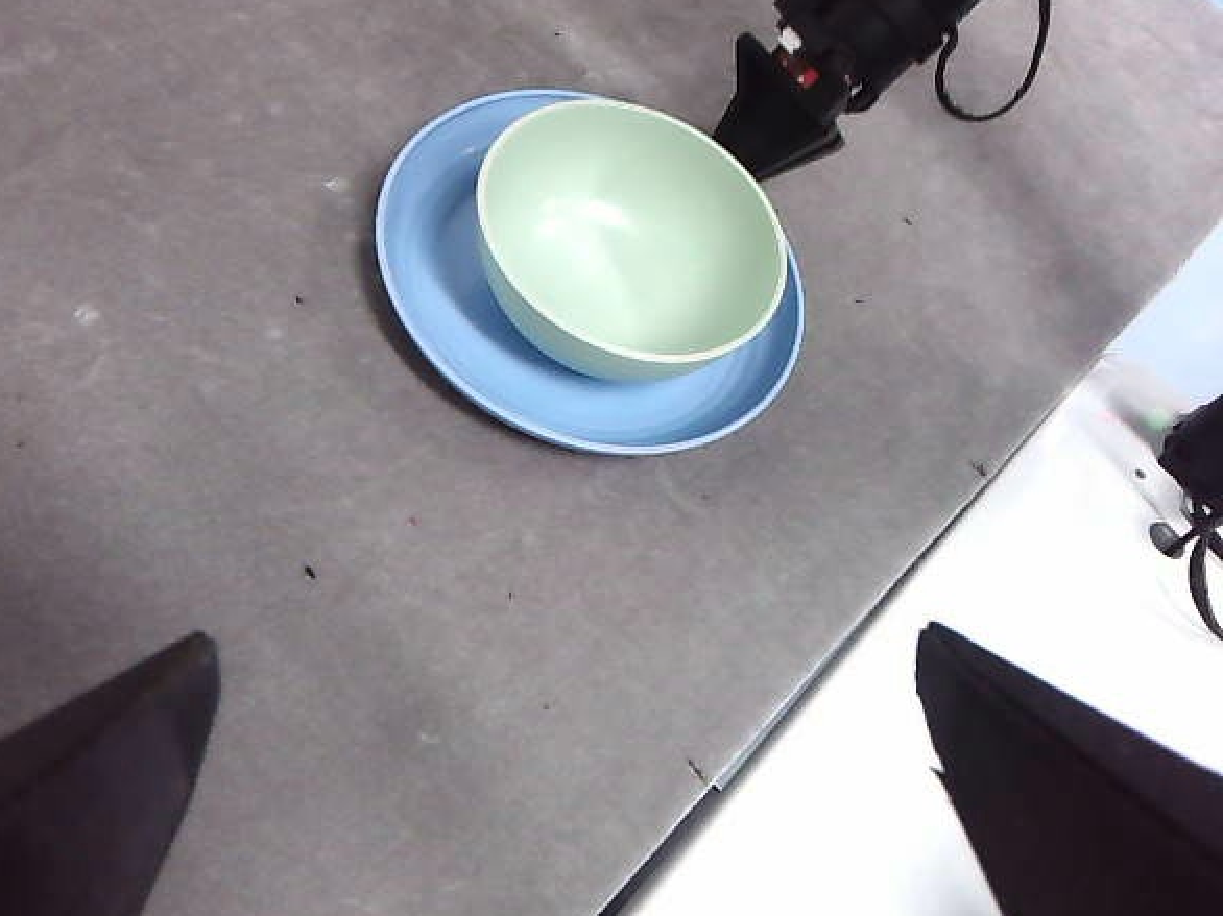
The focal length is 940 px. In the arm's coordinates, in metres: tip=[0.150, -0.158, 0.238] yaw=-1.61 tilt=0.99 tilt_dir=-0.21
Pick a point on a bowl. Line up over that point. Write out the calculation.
Bowl: at (629, 238)
Spot straight below the gripper: (402, 910)
Offset right in the image ≈ 0.079 m
Offset up in the image ≈ 0.294 m
Image right, in the arm's axes = (cos(yaw), sin(yaw)) = (cos(-1.61), sin(-1.61)) = (-0.039, -0.999)
Image up, in the arm's axes = (-sin(yaw), cos(yaw)) = (0.999, -0.039)
Move = offset right × image right + offset up × image up = 0.079 × (-0.039, -0.999) + 0.294 × (0.999, -0.039) = (0.291, -0.090) m
Target = tip + move = (0.150, -0.158) + (0.291, -0.090) = (0.441, -0.248) m
Distance to move = √(0.291² + (-0.090)²) = 0.305 m
Lined up before moving (within 0.02 m)? 0.305 ≥ 0.02, so no
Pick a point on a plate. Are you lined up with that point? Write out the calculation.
Plate: at (435, 272)
Spot straight below the gripper: (402, 910)
Offset right in the image ≈ -0.013 m, after correcting for the viewing angle (in raw pixels, the point is right of the landing spot)
Offset up in the image ≈ 0.252 m
Image right, in the arm's axes = (cos(yaw), sin(yaw)) = (cos(-1.61), sin(-1.61)) = (-0.039, -0.999)
Image up, in the arm's axes = (-sin(yaw), cos(yaw)) = (0.999, -0.039)
Move = offset right × image right + offset up × image up = -0.013 × (-0.039, -0.999) + 0.252 × (0.999, -0.039) = (0.252, 0.003) m
Target = tip + move = (0.150, -0.158) + (0.252, 0.003) = (0.402, -0.155) m
Distance to move = √(0.252² + 0.003²) = 0.252 m
Lined up (within 0.02 m)? 0.252 ≥ 0.02, so no
